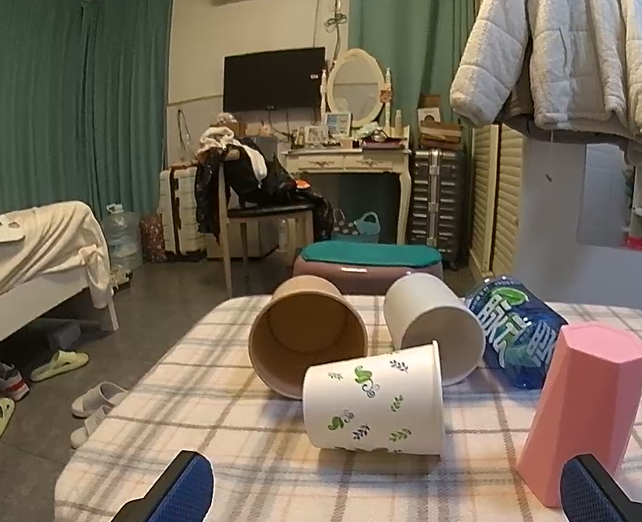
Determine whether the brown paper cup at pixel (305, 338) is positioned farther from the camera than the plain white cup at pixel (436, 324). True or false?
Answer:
true
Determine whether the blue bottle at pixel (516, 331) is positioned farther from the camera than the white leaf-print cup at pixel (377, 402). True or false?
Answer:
true
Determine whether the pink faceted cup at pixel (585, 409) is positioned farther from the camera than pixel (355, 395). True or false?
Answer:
false
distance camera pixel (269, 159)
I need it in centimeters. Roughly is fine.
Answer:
218 centimeters or so.
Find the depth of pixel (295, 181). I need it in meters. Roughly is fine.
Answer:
The depth is 2.00 meters.
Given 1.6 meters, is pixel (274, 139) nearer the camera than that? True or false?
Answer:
false
